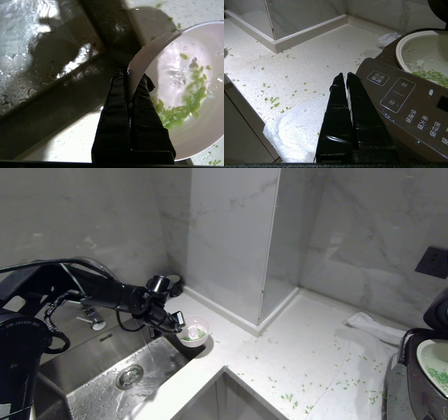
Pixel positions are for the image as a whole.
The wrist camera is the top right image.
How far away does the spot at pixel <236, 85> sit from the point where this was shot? Maybe 44.0 centimeters.
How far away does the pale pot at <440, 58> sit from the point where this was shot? Maybe 36.8 centimeters.
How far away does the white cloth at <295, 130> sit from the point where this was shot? Maybe 33.4 centimeters.
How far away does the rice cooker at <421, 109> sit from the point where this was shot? Maybe 15.8 centimeters.
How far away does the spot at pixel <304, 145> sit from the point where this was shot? Maybe 31.0 centimeters.
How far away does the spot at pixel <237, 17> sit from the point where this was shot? Maybe 69.3 centimeters.
